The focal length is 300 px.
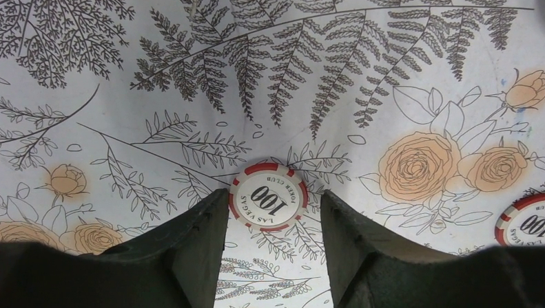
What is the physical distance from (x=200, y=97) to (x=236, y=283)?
116 mm

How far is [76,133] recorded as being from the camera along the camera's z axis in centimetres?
13.7

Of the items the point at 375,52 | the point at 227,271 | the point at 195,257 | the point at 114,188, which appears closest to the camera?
the point at 195,257

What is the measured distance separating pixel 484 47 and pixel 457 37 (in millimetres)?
13

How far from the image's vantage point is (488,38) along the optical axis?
11.9cm

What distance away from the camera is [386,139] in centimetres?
13.9

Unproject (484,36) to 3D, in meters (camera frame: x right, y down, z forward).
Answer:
(0.086, -0.048, 0.119)

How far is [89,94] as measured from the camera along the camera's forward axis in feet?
0.423

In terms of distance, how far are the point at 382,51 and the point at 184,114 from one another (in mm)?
89

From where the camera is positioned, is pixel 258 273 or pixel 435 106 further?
pixel 258 273

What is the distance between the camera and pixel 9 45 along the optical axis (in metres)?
0.120

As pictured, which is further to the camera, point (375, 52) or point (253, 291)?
point (253, 291)

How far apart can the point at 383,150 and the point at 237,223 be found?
8.4 cm

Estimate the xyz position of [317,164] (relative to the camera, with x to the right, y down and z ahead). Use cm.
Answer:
(2.2, 0.5, 14.4)

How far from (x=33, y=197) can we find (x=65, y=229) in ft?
0.076

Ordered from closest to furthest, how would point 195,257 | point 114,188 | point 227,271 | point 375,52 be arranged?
point 195,257
point 375,52
point 114,188
point 227,271

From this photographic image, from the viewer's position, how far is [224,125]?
0.135 metres

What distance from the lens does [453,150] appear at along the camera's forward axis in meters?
0.141

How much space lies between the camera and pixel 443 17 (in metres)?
0.116

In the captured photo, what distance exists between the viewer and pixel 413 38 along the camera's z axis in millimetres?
119

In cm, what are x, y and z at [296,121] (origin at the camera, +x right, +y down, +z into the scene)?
(1.1, -1.5, 13.5)

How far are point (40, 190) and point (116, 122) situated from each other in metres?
0.059
